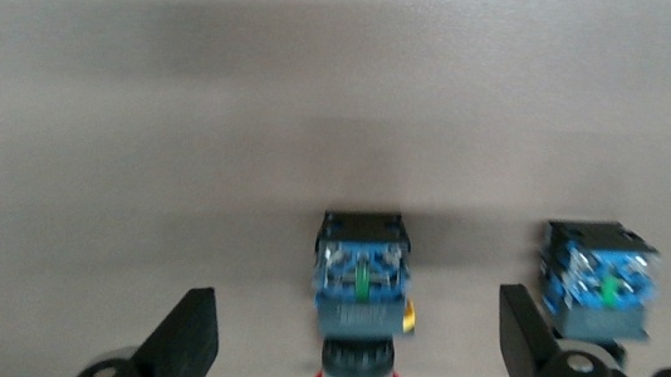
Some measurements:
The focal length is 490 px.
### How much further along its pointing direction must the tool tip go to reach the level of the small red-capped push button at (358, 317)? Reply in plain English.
Roughly 12 mm.

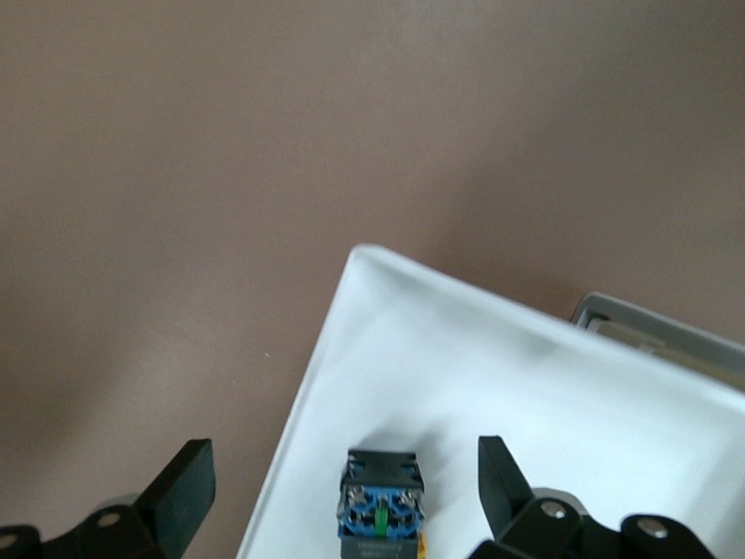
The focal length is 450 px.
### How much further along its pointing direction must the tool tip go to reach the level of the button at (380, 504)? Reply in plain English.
Roughly 21 mm.

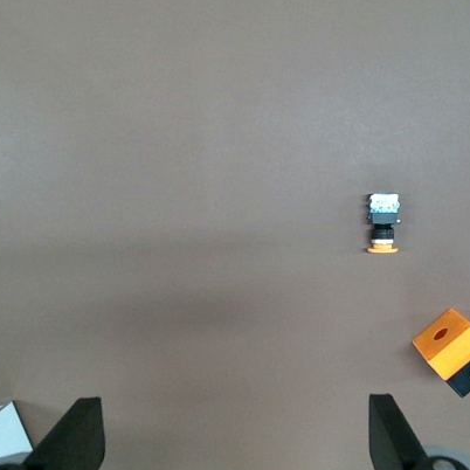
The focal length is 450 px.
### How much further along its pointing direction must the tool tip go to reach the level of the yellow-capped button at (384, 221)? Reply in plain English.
Roughly 417 mm.

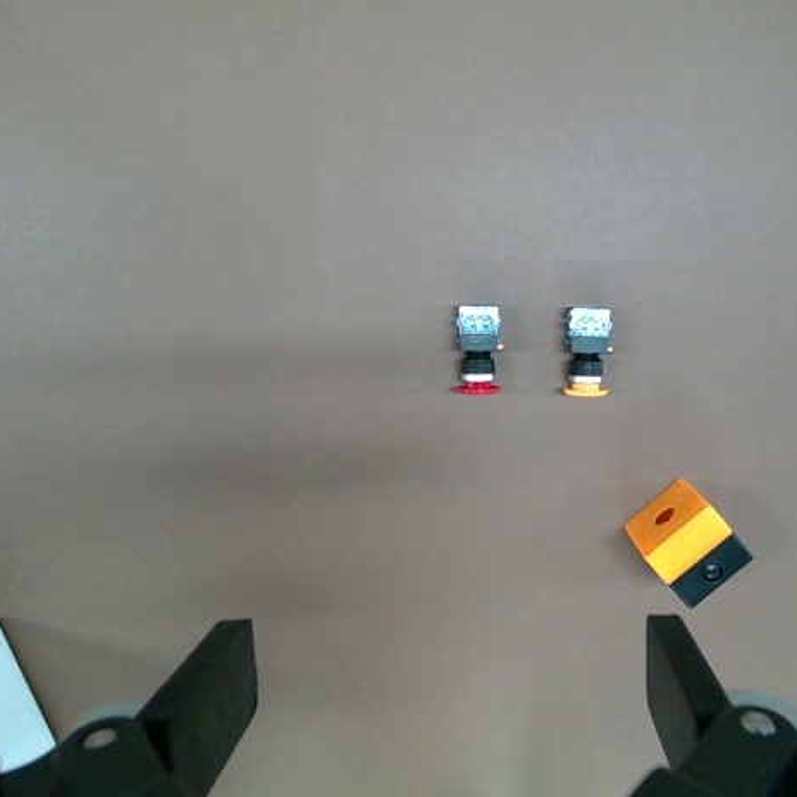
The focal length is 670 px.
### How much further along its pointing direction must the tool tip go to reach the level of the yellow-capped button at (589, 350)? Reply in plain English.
Roughly 412 mm.

